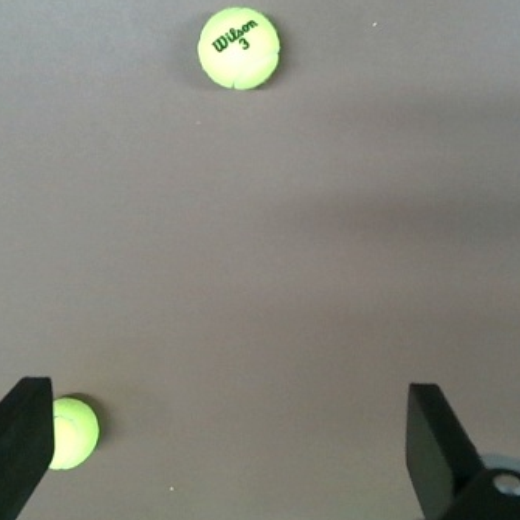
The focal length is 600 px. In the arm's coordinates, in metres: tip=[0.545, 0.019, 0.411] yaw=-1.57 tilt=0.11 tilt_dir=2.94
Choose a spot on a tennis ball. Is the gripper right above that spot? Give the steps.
Tennis ball: at (238, 42)
Spot straight below the gripper: (267, 171)
Offset right in the image ≈ -0.019 m
Offset up in the image ≈ 0.116 m
Image right, in the arm's axes = (cos(yaw), sin(yaw)) = (cos(-1.57), sin(-1.57)) = (0.001, -1.000)
Image up, in the arm's axes = (-sin(yaw), cos(yaw)) = (1.000, 0.001)
Move = offset right * image right + offset up * image up = -0.019 * (0.001, -1.000) + 0.116 * (1.000, 0.001) = (0.116, 0.019) m
Goal = tip + move = (0.545, 0.019) + (0.116, 0.019) = (0.661, 0.038) m
Length of the move = sqrt(0.116^2 + 0.019^2) = 0.118 m
Lined up (within 0.02 m)? 0.118 >= 0.02, so no
